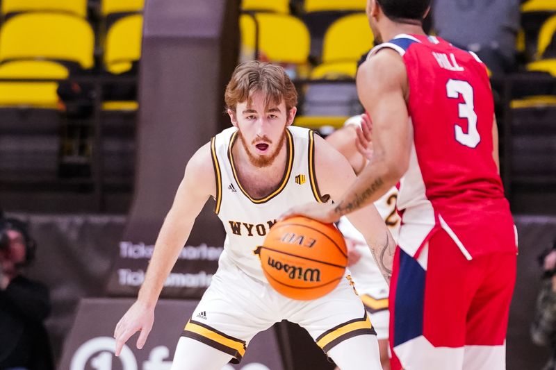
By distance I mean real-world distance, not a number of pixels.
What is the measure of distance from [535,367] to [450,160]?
6.97m

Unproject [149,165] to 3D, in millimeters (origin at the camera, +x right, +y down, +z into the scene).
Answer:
(-825, -125, 10898)

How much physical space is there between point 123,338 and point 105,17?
10042 millimetres

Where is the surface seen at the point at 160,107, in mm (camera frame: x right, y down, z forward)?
(-756, -500, 10930)

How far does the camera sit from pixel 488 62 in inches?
544

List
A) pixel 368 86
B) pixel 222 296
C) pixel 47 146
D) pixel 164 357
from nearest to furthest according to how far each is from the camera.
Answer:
pixel 368 86
pixel 222 296
pixel 164 357
pixel 47 146

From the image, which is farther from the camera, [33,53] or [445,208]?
[33,53]

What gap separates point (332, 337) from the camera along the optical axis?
7613 millimetres

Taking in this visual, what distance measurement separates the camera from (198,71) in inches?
429

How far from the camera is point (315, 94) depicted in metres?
14.3

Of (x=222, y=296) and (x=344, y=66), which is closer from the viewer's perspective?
(x=222, y=296)

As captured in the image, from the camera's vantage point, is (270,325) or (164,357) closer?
(270,325)

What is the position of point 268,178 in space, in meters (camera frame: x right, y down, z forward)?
(-0.04, -0.03, 7.90)

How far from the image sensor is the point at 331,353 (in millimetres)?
7617

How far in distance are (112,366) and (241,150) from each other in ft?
10.6

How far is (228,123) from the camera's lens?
11070 mm

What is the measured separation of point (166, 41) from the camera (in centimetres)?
1098

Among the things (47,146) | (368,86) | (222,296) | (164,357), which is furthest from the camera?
(47,146)

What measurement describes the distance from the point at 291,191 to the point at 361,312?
2.12 feet

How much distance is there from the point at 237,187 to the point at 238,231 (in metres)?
0.24

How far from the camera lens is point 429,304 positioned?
240 inches

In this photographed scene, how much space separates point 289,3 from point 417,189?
1170 centimetres

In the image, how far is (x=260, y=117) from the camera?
742cm
